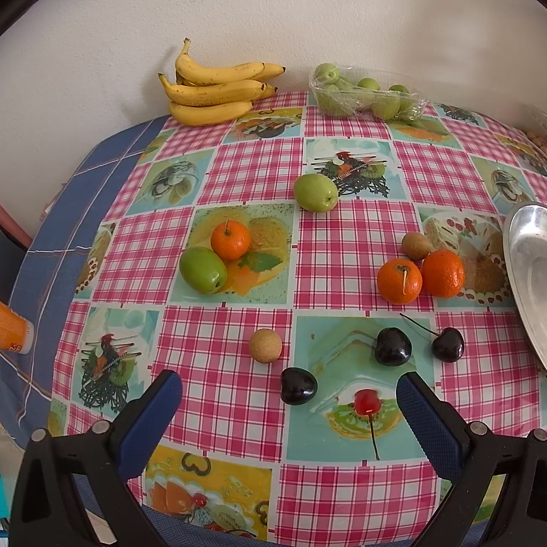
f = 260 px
- If you spun the picture half a turn, which of the pale green fruit at pixel x=316, y=192 or the small tan round fruit at pixel x=265, y=344 would sit higher in the frame?
= the small tan round fruit
- If the untouched dark cherry at pixel x=393, y=344 tows the small tan round fruit at pixel x=265, y=344 behind it, which way is the pair heading in the image, left or right?
= right
- To widen the gap between the small tan round fruit at pixel x=265, y=344 and the untouched dark cherry at pixel x=393, y=344 by moving only the small tan round fruit at pixel x=265, y=344, should it be shoved right or left in the image?
= left
- Scrolling through this picture from its upper end, which of the pale green fruit at pixel x=316, y=192 or the smaller orange at pixel x=398, y=280 do you come across first?
= the pale green fruit
